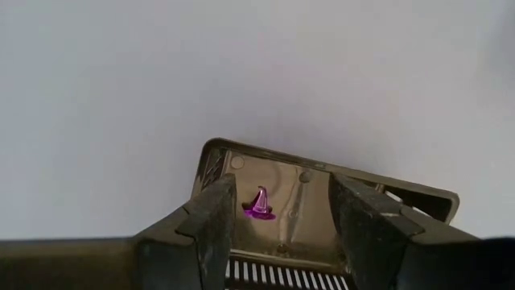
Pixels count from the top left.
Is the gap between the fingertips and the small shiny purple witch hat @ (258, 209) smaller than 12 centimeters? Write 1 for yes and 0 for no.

1

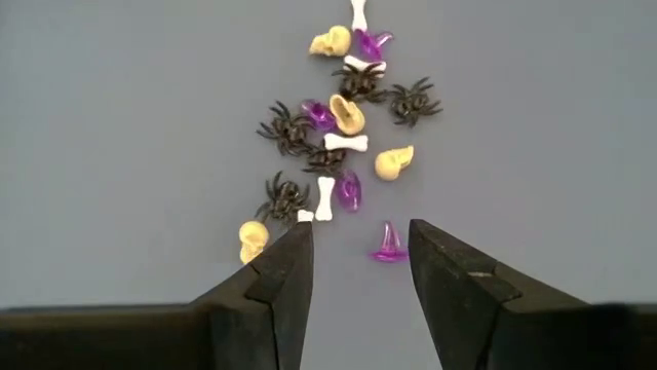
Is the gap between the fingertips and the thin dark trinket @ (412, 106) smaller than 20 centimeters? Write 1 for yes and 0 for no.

1

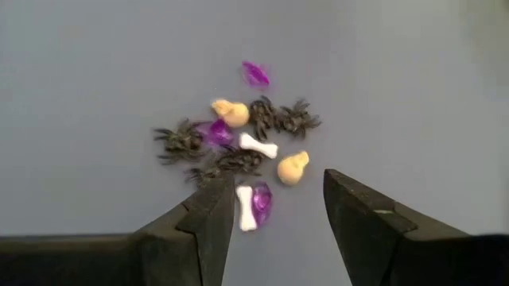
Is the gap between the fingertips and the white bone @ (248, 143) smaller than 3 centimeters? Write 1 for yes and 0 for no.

0

